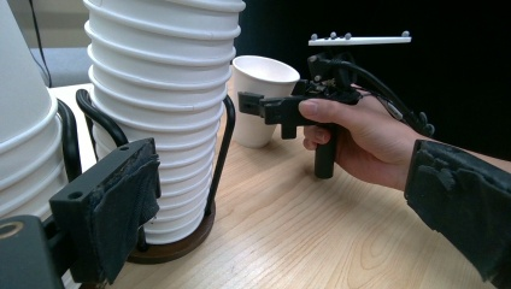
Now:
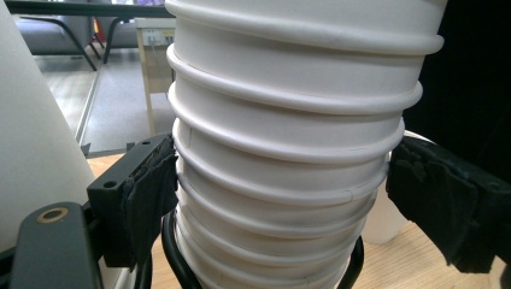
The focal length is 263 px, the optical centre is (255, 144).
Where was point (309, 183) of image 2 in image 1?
[186, 22]
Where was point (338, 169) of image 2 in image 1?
[202, 15]
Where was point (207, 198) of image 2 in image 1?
[119, 42]
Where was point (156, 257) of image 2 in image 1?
hidden
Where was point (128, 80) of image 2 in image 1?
out of view
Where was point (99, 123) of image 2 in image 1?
out of view
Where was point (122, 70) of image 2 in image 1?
out of view
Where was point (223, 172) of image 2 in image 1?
[130, 16]
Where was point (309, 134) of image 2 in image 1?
out of view
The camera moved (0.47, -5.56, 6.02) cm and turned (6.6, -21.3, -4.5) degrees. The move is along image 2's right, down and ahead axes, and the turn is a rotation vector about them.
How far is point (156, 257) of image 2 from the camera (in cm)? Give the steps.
In image 1: hidden, so can't triangulate
Depth ~ 25.9 cm
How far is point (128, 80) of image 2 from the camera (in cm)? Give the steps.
In image 1: out of view, so can't triangulate
Depth ~ 261.4 cm
